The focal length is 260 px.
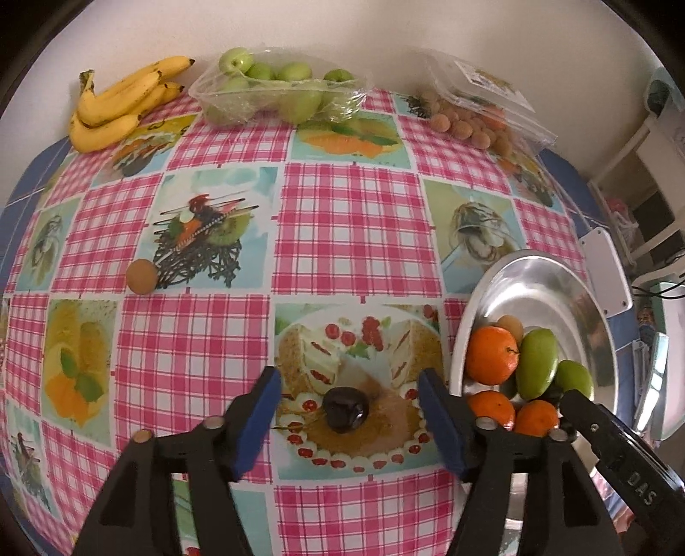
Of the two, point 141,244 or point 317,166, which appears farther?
point 317,166

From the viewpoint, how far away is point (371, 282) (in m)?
0.181

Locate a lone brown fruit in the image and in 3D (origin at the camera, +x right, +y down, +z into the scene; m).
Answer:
(141,276), at (-0.139, -0.017, 0.138)

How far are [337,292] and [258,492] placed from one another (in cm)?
14.3

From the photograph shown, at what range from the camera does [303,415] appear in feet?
0.483

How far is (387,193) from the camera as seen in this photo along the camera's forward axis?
210 millimetres

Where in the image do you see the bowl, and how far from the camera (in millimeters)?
(547, 291), 198 millimeters

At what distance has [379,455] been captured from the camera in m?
0.144

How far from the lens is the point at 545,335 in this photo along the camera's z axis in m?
0.155

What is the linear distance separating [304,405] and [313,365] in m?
0.026

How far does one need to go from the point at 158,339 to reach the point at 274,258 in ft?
0.333

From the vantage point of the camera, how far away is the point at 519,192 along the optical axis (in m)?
0.248

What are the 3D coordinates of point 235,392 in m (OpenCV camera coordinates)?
(-0.068, 0.057, 0.145)

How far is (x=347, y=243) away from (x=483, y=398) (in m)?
0.143

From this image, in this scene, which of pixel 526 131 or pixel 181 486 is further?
pixel 526 131

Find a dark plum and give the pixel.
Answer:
[344,410]

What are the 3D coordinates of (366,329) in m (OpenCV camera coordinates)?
(0.013, 0.019, 0.170)

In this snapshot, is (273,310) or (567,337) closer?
(273,310)

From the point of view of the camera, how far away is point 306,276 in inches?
6.91

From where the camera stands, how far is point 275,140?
0.213 metres
